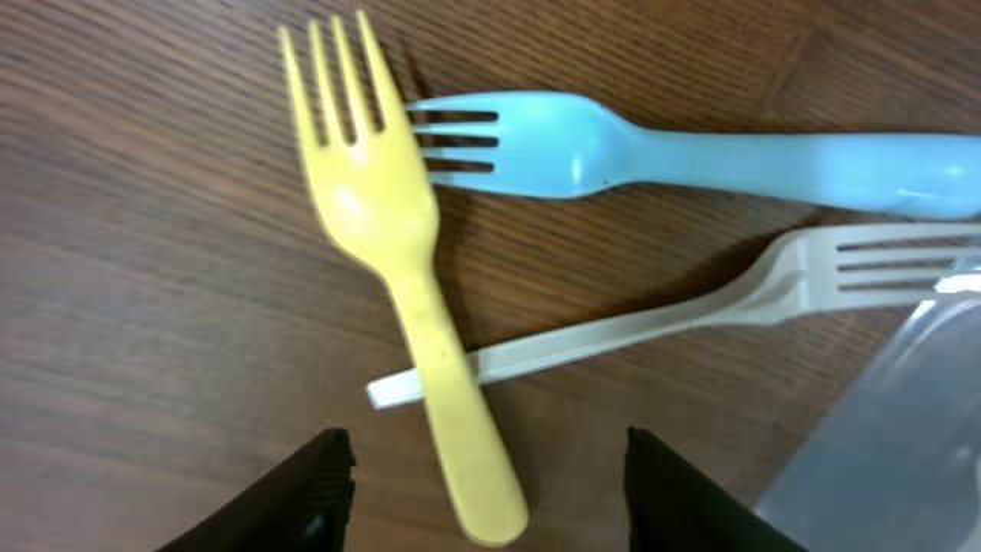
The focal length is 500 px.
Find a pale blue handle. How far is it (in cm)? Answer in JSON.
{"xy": [908, 175], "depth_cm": 13.0}
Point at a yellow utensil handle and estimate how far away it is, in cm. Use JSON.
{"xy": [479, 473], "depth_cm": 14.9}
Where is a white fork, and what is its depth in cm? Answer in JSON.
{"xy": [813, 276], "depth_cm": 14.1}
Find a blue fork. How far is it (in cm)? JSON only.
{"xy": [570, 152], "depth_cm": 12.5}
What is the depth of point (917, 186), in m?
0.132
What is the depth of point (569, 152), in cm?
12.5
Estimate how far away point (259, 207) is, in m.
0.131
